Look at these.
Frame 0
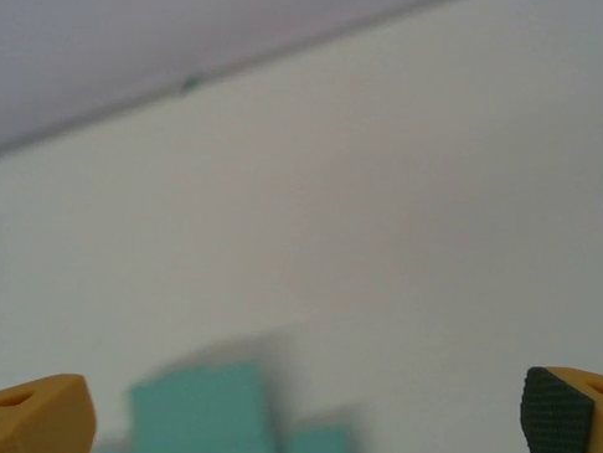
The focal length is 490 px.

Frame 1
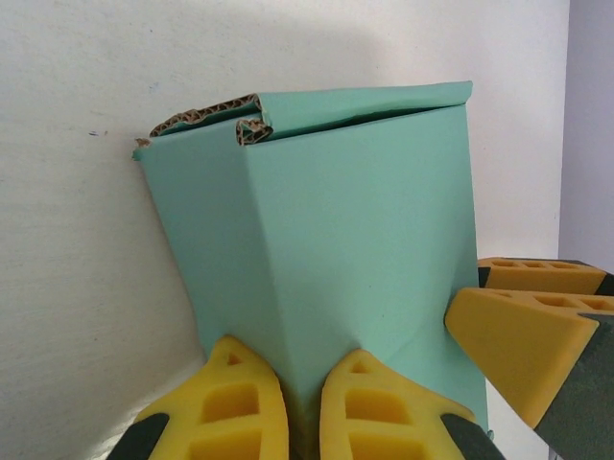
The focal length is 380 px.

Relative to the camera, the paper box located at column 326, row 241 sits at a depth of 0.075 metres.
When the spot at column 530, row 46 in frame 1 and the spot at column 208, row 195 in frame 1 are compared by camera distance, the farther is the spot at column 530, row 46 in frame 1.
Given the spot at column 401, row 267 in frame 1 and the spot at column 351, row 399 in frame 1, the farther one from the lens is the spot at column 401, row 267 in frame 1.
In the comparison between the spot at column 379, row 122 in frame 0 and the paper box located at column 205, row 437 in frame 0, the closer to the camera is the paper box located at column 205, row 437 in frame 0.
